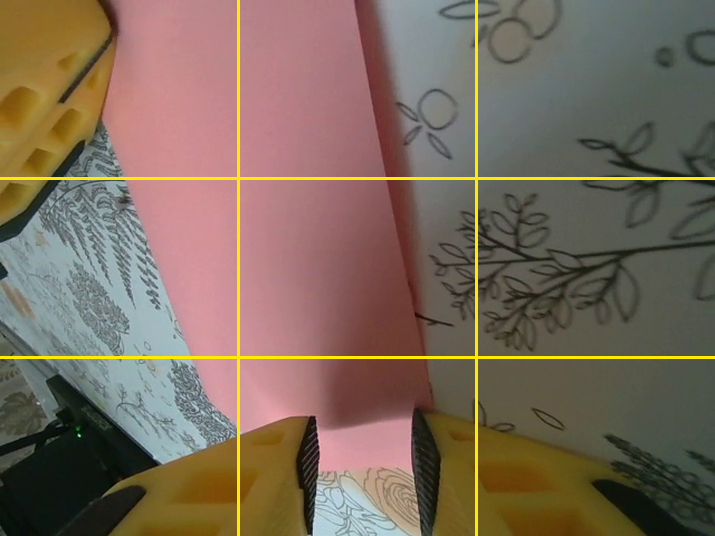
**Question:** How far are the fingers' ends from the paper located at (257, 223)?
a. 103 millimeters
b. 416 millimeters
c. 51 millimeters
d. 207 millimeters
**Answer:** c

